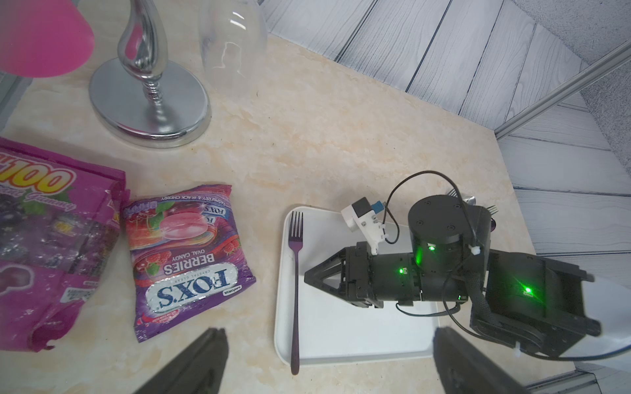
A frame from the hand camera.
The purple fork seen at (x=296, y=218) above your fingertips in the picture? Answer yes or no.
Yes.
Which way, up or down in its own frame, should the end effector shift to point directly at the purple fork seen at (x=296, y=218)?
The gripper should go down.
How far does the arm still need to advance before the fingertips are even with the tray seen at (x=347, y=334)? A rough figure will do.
16 centimeters or so.
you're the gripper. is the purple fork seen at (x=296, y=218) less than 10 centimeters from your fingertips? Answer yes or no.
no
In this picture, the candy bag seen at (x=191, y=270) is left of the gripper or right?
Pretty sure it's left.
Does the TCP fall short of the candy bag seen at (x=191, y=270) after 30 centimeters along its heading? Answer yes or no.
no
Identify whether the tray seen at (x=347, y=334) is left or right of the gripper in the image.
Right for the tray seen at (x=347, y=334).
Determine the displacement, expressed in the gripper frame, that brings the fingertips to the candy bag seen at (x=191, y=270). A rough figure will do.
Move the gripper 16 centimeters to the left, 9 centimeters down and 14 centimeters forward.
